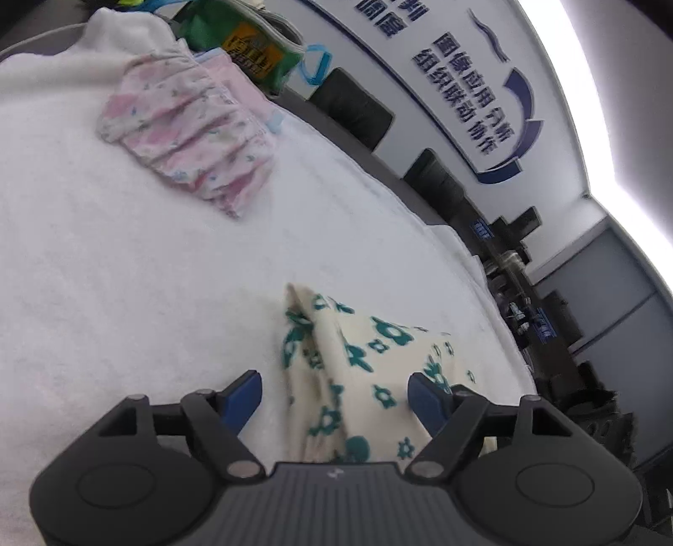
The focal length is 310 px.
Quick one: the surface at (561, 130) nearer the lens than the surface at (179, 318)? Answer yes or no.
no
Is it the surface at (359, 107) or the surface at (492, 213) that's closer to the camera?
Weighing the surface at (359, 107) against the surface at (492, 213) for camera distance, the nearer is the surface at (359, 107).
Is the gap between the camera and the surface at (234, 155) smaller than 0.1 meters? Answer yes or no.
no
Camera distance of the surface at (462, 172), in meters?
The camera is separated from the surface at (462, 172) by 2.90 meters.
